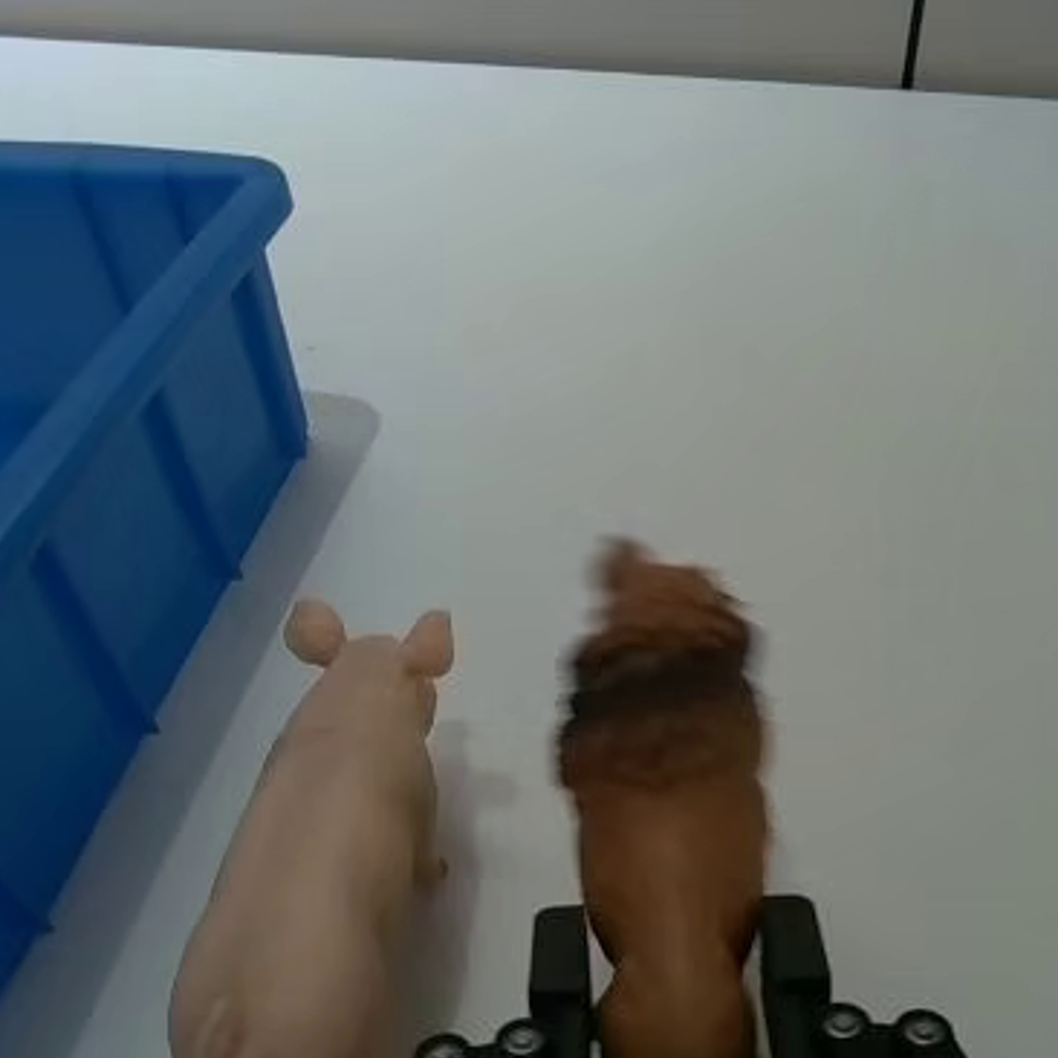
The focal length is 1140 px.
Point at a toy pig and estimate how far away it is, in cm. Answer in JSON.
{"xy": [284, 995], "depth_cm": 15.1}
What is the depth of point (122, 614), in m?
0.225
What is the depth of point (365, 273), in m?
0.368
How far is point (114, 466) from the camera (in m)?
0.214
